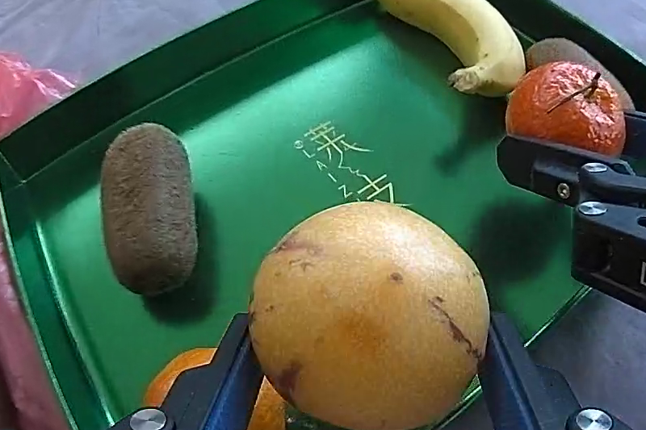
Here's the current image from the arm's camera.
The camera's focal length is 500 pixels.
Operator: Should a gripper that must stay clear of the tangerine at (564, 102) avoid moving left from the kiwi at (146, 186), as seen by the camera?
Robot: No.
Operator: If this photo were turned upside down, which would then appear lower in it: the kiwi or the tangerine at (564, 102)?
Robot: The tangerine.
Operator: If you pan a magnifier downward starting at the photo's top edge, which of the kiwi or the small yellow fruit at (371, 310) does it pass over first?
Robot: The kiwi.
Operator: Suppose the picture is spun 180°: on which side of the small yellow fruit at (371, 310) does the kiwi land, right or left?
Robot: Right.
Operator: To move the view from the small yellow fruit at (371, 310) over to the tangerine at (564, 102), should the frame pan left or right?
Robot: Right.
